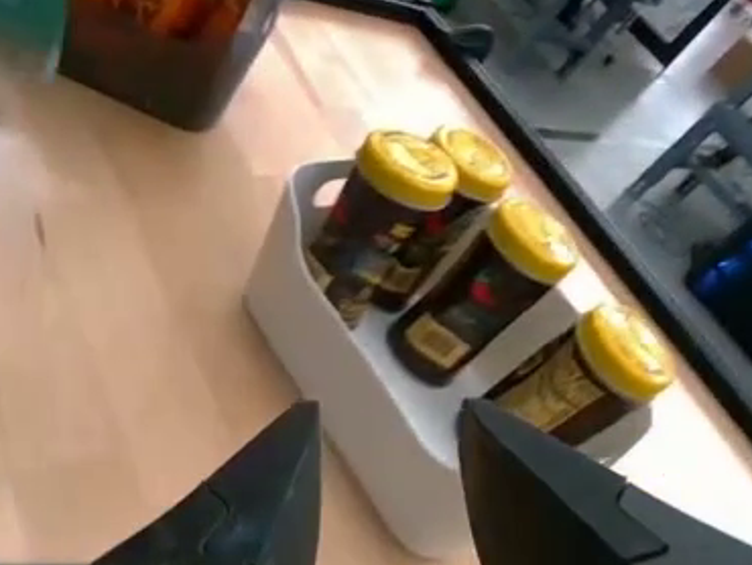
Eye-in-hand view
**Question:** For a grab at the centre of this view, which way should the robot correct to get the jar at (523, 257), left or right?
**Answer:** right

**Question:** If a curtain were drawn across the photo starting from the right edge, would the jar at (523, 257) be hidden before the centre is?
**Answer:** yes

